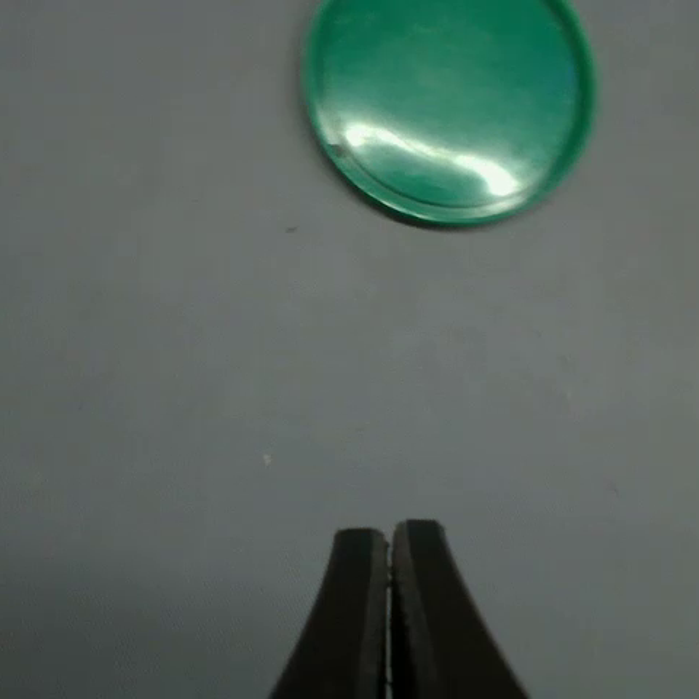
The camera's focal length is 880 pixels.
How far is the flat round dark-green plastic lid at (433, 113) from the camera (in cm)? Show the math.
Actual span ≈ 8.6 cm
Opposite edges: (309, 113), (591, 113)
Span in the image = 591 - 309 = 282 px
Distance = focal length · actual span / span in the image = 880 · 8.6 / 282 = 26.8 cm
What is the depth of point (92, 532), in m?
0.247
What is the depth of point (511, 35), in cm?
27.3
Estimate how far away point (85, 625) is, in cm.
24.4
